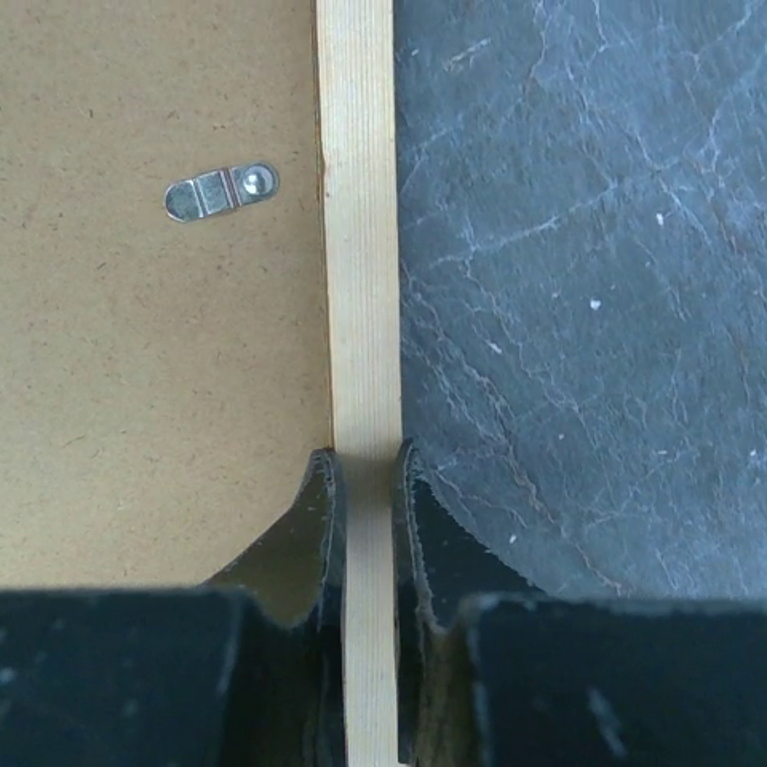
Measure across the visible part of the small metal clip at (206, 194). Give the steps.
Physical size ≈ 2.3 cm
Edges: (164, 205), (276, 177)
Size in pixels = sqrt((276 - 164)^2 + (205 - 177)^2) = 115 px
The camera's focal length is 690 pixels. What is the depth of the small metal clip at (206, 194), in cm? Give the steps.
Depth = focal length * physical size / size in pixels = 690 * 2.3 / 115 = 13.8 cm
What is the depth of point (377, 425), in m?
0.140
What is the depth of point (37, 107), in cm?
13.0
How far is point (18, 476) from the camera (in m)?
0.143
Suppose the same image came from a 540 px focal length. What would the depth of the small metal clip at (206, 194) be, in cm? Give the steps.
Depth = focal length * physical size / size in pixels = 540 * 2.3 / 115 = 10.8 cm
